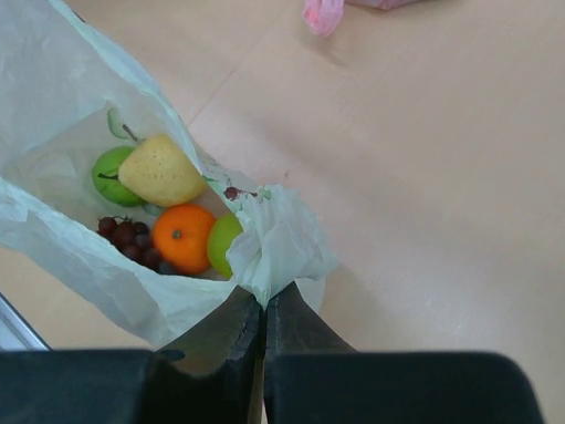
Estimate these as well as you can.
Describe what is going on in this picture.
A dark gripper is pinching the bunched edge of a pale, thin plastic bag over a light beige surface. The bag's mouth is open, showing a yellow pear, an orange fruit, green fruit and dark grapes inside. Part of something pink is visible at the top edge of the view.
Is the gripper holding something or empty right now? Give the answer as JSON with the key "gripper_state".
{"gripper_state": "holding something"}
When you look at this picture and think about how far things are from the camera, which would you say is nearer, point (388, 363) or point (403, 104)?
Point (388, 363)
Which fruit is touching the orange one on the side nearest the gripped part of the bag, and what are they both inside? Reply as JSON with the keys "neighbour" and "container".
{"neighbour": "green fruit", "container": "plastic bag"}
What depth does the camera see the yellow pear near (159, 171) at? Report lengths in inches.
Around 17.0 inches
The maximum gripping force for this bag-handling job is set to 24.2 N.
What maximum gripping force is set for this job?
24.2 N
